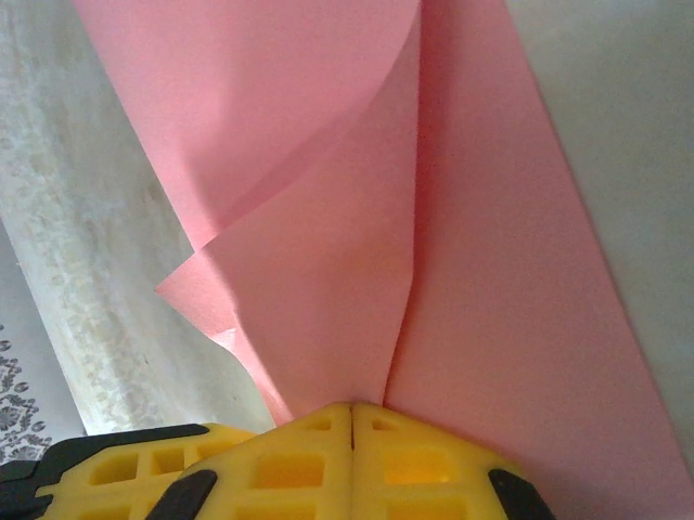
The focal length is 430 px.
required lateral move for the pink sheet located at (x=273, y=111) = Left
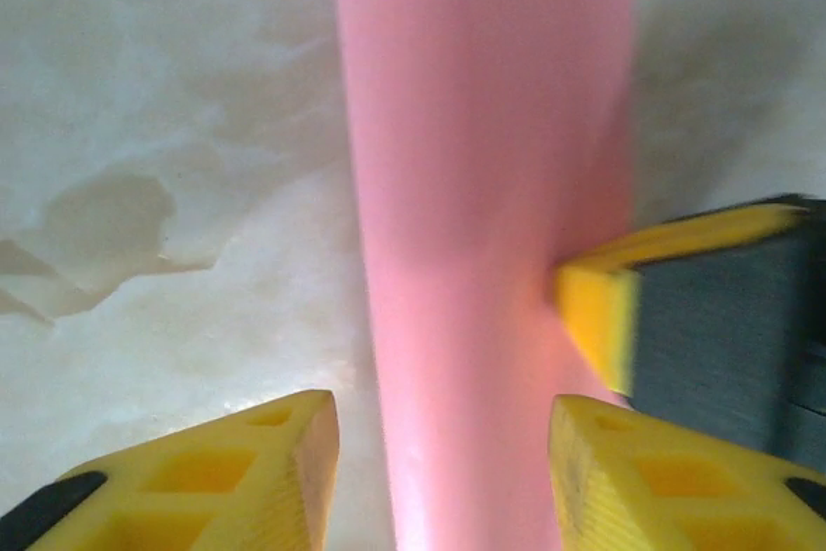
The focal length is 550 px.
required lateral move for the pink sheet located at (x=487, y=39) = Right
